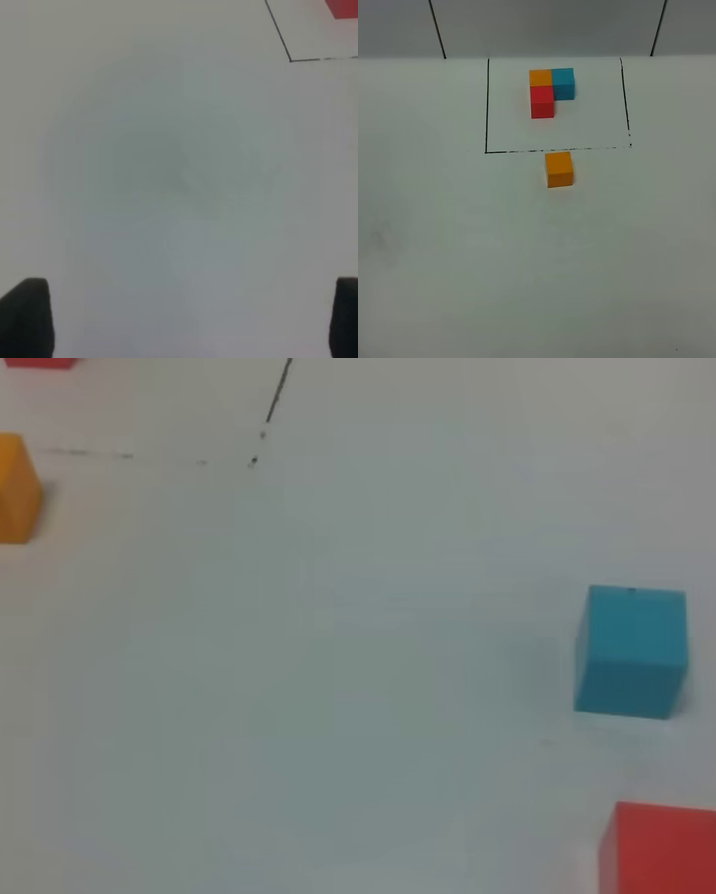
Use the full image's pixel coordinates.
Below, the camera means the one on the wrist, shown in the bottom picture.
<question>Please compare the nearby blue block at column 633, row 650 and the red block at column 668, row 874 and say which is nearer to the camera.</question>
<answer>It's the red block.</answer>
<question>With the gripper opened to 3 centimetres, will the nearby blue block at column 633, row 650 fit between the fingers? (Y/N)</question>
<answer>N</answer>
